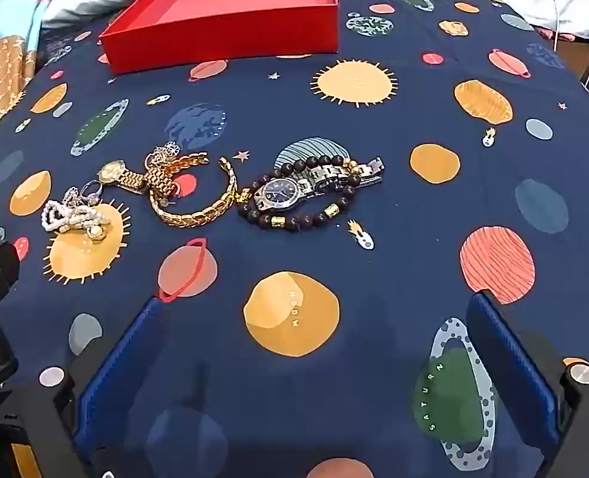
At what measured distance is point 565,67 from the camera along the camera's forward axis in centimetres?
28.9

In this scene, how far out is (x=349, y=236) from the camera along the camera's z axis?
20.4 centimetres

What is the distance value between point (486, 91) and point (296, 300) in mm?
237

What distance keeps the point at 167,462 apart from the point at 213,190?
0.164 meters

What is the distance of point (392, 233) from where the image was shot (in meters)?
0.202

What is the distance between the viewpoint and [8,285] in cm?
11.4

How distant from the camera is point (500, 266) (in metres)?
0.182

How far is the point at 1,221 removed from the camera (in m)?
0.237

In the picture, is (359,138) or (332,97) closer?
(359,138)

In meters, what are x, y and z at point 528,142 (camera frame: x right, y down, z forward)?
(0.175, -0.069, 0.230)

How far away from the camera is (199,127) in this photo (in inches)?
10.65

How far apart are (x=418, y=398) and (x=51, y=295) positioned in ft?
0.713

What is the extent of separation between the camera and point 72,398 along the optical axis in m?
0.068

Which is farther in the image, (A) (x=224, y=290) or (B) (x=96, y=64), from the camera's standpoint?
(B) (x=96, y=64)

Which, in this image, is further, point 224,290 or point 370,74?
point 370,74

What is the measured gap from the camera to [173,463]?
0.475 feet

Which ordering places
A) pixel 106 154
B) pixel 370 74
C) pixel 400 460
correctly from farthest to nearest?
pixel 370 74 → pixel 106 154 → pixel 400 460

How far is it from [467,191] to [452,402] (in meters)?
0.128

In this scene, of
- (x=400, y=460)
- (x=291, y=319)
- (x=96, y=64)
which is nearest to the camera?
(x=400, y=460)

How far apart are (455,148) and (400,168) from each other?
47 mm

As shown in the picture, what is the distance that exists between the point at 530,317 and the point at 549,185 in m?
0.102

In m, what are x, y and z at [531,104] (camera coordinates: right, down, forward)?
(0.204, -0.111, 0.255)

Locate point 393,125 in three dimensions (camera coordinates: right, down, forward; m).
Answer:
(0.071, -0.080, 0.250)
